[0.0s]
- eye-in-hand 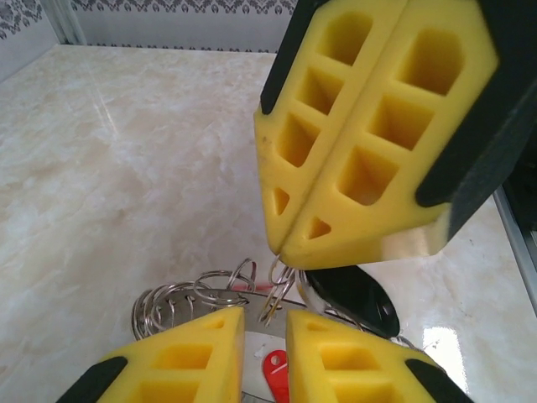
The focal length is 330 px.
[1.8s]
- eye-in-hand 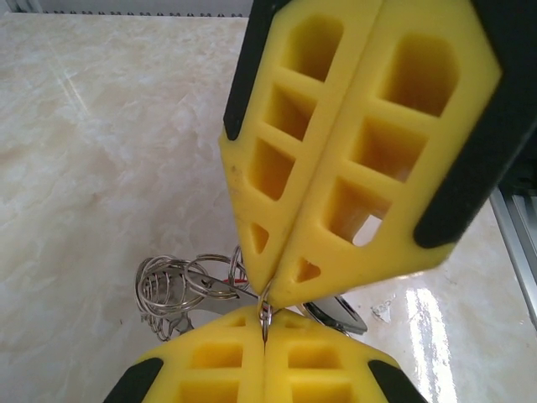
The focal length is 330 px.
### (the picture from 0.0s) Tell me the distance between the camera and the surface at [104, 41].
In camera coordinates, the surface at [104, 41] has a depth of 0.696 metres.

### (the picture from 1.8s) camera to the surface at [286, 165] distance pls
The estimated depth of the surface at [286, 165] from the camera is 0.074 metres.

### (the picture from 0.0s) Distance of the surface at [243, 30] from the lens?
The camera is separated from the surface at [243, 30] by 0.621 metres.

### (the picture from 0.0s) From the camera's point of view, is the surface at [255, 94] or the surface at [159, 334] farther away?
Ranking the surface at [159, 334] and the surface at [255, 94] by depth, the farther comes out as the surface at [255, 94].

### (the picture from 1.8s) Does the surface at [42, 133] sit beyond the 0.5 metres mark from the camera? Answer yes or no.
No.

